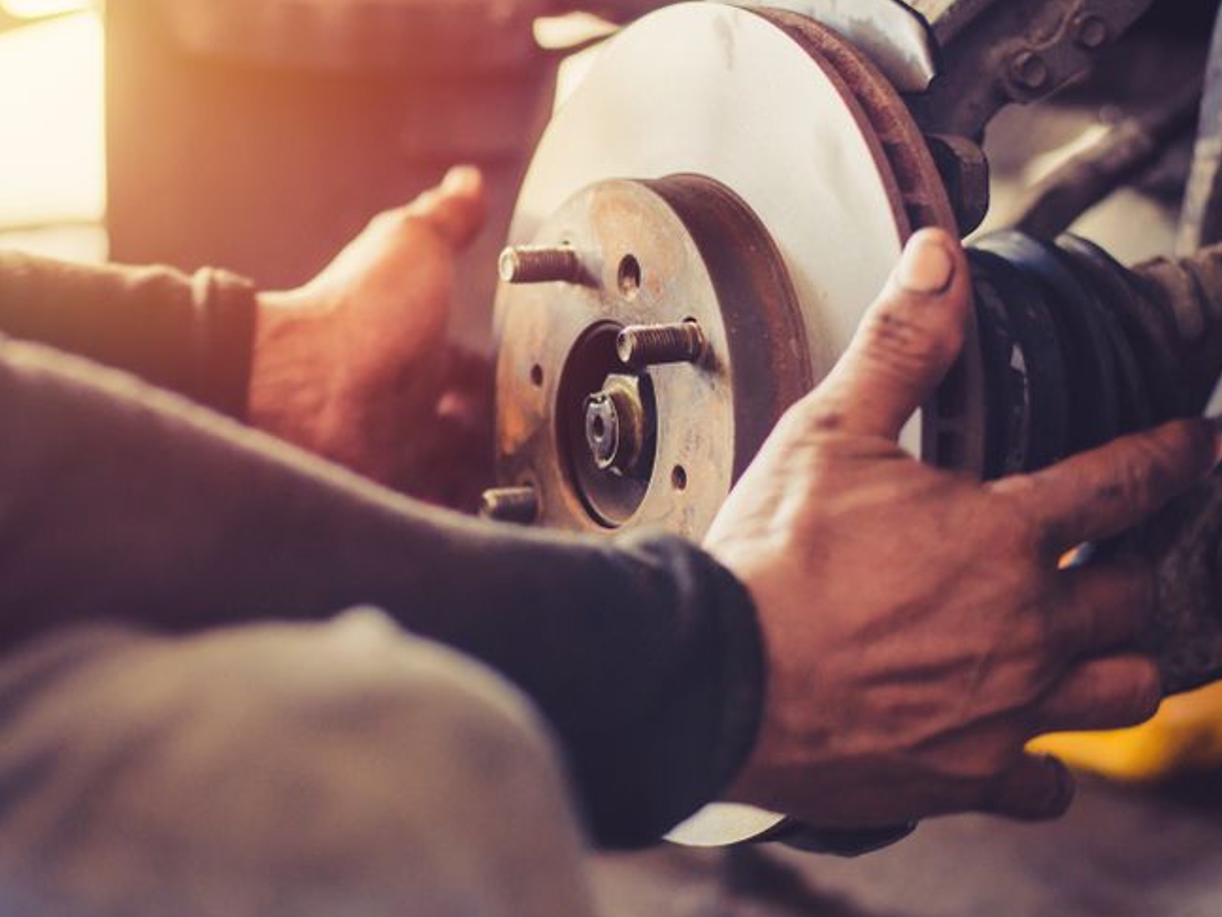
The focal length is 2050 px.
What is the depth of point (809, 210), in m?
0.647
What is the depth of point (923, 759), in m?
0.593
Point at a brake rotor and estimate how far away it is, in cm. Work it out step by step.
Position in the image: (704, 274)
Opposite edges: (676, 834), (783, 14)
Size in pixels = sqrt((783 - 676)^2 + (834 - 14)^2) = 827 px
Real size ≈ 27.0 cm
Depth = focal length * real size / size in pixels = 2050 * 27.0 / 827 = 66.9 cm
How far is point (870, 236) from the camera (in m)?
0.622
